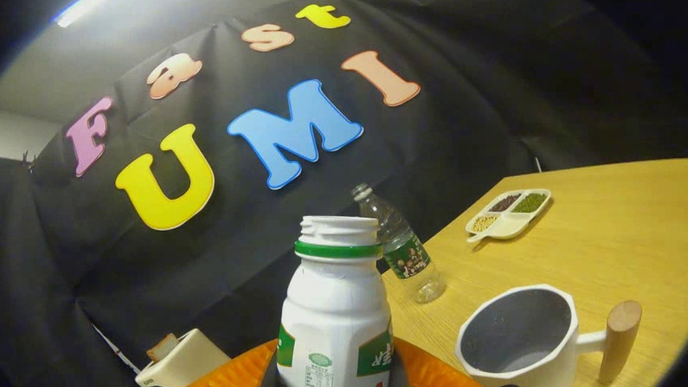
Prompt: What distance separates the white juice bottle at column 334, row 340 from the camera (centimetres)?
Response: That's 8.1 cm.

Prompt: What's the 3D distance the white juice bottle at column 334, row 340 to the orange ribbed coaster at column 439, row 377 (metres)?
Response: It's about 0.049 m.

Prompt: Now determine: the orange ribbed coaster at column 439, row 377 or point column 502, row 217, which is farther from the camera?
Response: Point column 502, row 217 is more distant.

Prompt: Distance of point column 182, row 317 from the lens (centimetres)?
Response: It's roughly 56.6 cm from the lens.

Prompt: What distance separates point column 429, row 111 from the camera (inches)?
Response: It's about 30.1 in away.

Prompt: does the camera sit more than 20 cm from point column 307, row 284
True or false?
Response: False.

